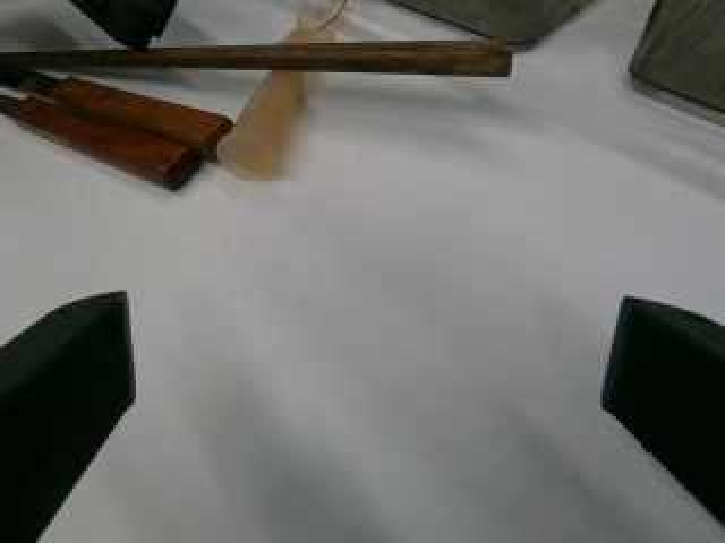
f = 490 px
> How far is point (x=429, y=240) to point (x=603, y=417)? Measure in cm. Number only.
6
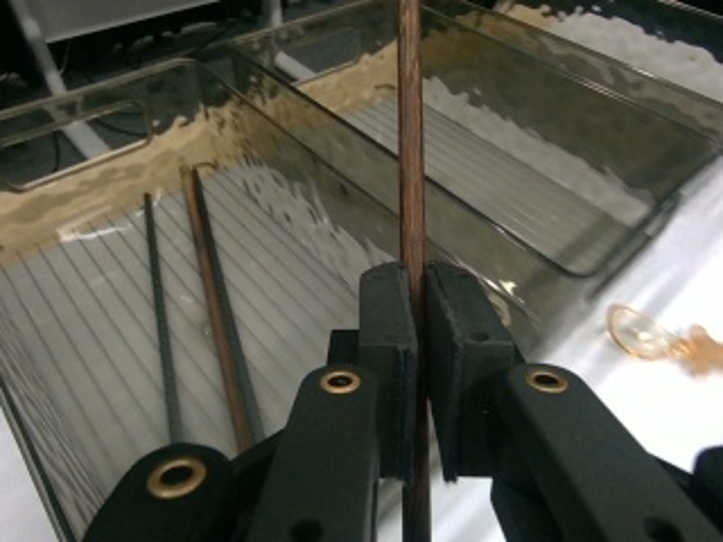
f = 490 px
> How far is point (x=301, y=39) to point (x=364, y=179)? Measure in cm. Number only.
14
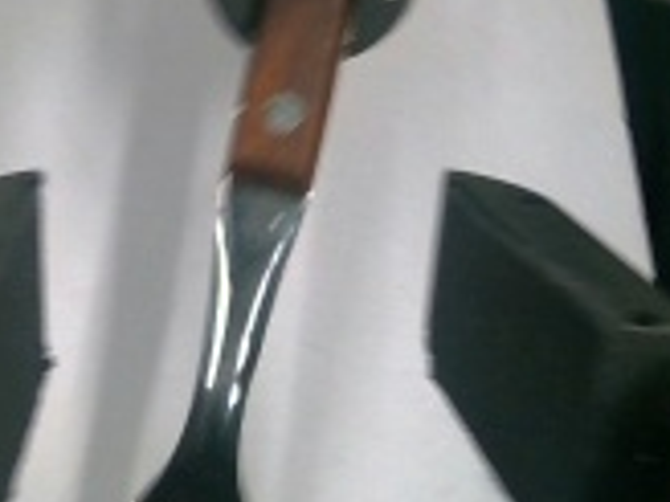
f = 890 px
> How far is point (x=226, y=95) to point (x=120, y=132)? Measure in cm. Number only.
3
